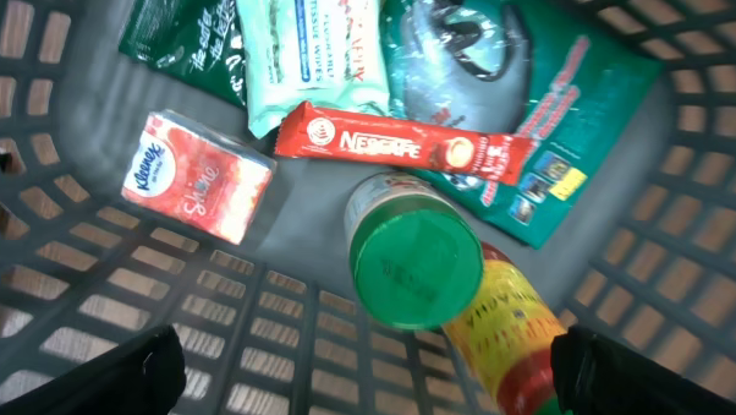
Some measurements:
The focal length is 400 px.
Query: Determine whether the surface at (72, 326) or the surface at (659, 249) is closer to the camera.
(A) the surface at (659, 249) (B) the surface at (72, 326)
Result: (B)
Query: distance camera the sachet seen at (397, 146)
(A) 23 centimeters (B) 46 centimeters
Result: (A)
Query: Find the real distance, not the image one, between the surface at (350, 123) and the sachet seen at (397, 146).
(A) 2 centimeters (B) 5 centimeters (C) 3 centimeters
Result: (C)
Query: What distance is the surface at (131, 185) from the camera at?
(A) 44 centimeters (B) 11 centimeters (C) 6 centimeters (D) 22 centimeters
Result: (D)
Query: For this image, is the surface at (135, 267) less than 8.2 centimeters away from the camera?
(A) Yes (B) No
Result: (B)
Query: What's the depth of the surface at (174, 154) in this frame?
(A) 22 centimeters (B) 41 centimeters
Result: (A)
Query: How far away from the viewer does the surface at (350, 123) sit?
(A) 22 centimeters (B) 11 centimeters
Result: (A)
